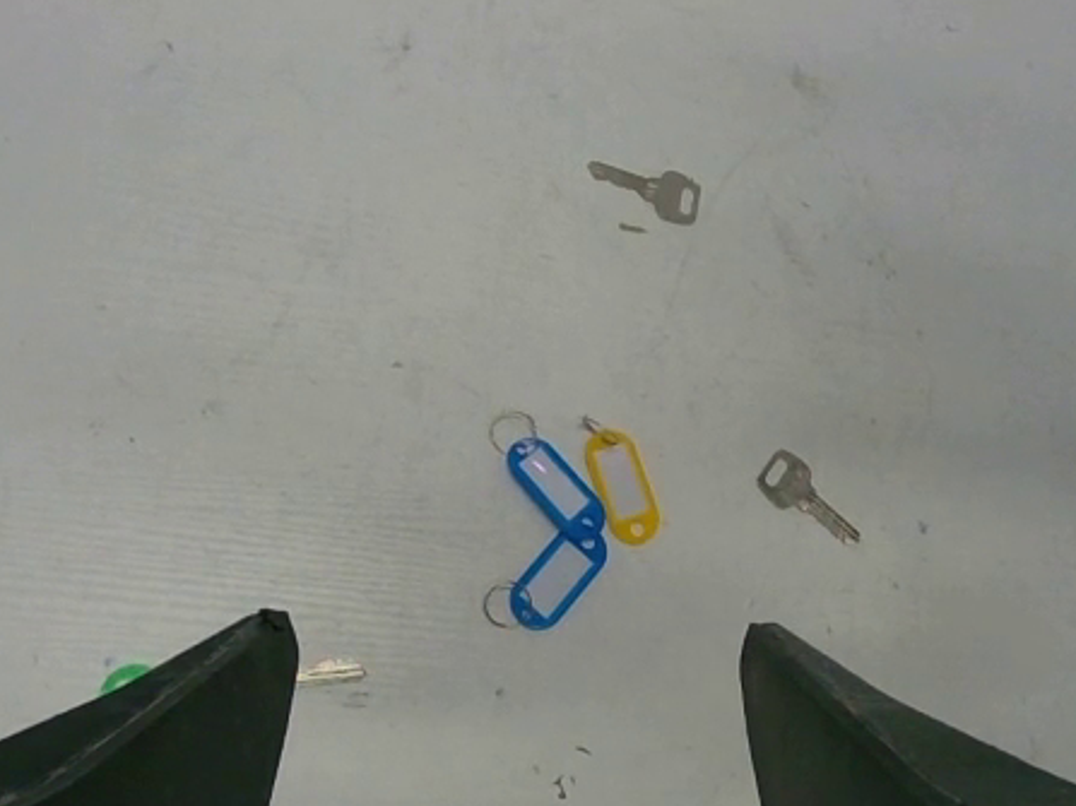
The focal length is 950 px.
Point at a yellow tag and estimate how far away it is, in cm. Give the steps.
Location: (615, 465)
Edge pixels: (598, 423), (643, 543)
Span in pixels = sqrt((643 - 598)**2 + (543 - 423)**2) = 128 px
Real span ~ 5.2 cm
Depth = focal length * real span / span in pixels = 950 * 5.2 / 128 = 38.6 cm
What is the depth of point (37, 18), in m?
0.364
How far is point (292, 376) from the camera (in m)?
0.361
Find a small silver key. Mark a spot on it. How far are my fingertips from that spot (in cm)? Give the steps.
Where the fingertips would meet: pixel (511, 639), depth ~ 14.9 cm
Small silver key: pixel (670, 193), depth ~ 42.2 cm
Ahead = object depth - fingertip depth = 42.2 - 14.9 = 27.3 cm
Right of the fingertips ~ 6.2 cm
Down from the fingertips ~ -16.8 cm
Straight-line distance = sqrt(ahead**2 + right**2 + down**2) = sqrt(27.3**2 + 6.2**2 + (-16.8)**2) = 32.6 cm
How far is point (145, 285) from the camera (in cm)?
35.4
